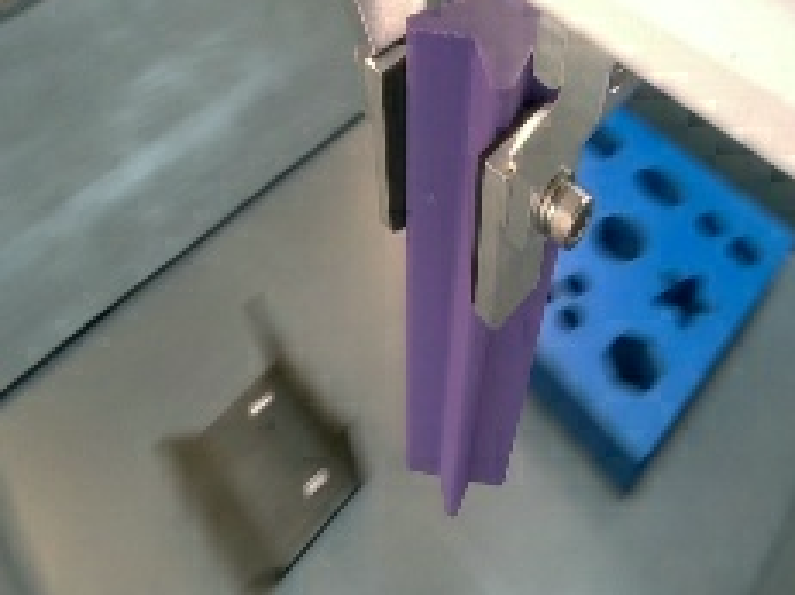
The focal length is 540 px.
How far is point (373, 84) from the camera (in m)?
0.131
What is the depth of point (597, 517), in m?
0.410
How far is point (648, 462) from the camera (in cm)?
42.8
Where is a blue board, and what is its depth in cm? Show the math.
Location: (676, 259)
Edges: (549, 403), (711, 168)
Size in pixels = √((711 - 549)² + (403 - 168)²) = 285 px
Physical size ≈ 23.7 cm
Depth = focal length × physical size / size in pixels = 540 × 23.7 / 285 = 44.9 cm
